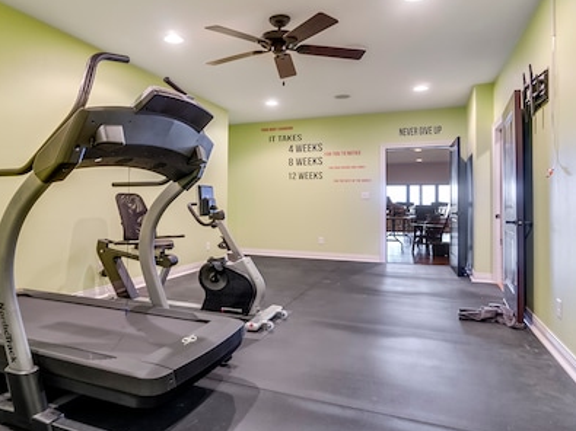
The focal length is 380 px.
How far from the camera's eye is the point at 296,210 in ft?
24.2

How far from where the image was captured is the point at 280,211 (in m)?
7.48

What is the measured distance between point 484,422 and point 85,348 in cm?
198

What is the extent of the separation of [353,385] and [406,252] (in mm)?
6861

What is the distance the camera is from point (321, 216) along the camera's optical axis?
7254mm

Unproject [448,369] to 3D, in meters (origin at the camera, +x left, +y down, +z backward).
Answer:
(-0.98, 0.95, -2.56)

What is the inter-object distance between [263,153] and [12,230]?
6125 millimetres

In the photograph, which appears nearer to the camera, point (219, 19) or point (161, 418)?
point (161, 418)

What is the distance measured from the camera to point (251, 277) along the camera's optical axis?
3376mm

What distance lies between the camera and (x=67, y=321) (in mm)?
2364

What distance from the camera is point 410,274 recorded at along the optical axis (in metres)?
5.89

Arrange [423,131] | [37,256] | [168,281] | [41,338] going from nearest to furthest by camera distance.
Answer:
[41,338] → [37,256] → [168,281] → [423,131]

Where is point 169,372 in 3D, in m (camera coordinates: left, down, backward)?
(0.53, 0.69, -1.67)

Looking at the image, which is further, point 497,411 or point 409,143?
point 409,143

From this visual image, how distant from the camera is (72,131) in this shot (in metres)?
1.52

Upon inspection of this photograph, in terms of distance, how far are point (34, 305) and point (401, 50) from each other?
4168 millimetres

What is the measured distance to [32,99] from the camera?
312 cm

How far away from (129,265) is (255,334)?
216 centimetres

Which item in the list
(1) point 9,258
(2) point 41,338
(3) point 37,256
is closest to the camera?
(1) point 9,258

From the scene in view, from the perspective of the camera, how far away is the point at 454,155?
634 cm

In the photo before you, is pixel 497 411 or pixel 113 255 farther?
pixel 113 255

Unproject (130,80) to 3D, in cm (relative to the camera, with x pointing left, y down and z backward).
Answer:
(187, -160, -426)

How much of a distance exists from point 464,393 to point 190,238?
13.8 ft
